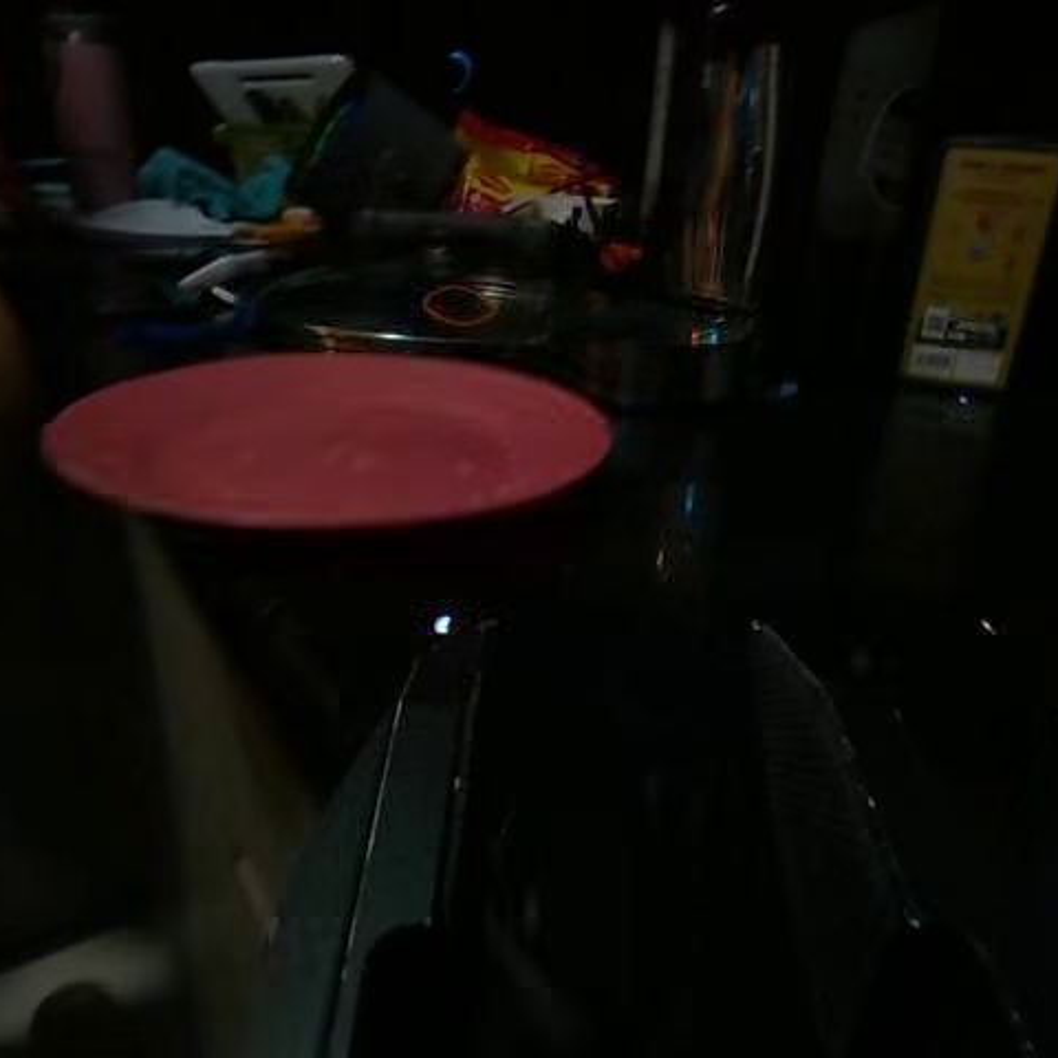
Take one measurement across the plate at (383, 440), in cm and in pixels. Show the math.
True size ≈ 20.2 cm
Edge pixels: (42, 440), (609, 440)
Size in the image = 609 - 42 = 567 px
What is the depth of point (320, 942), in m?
0.065
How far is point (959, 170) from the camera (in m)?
0.519
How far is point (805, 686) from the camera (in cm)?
9.2
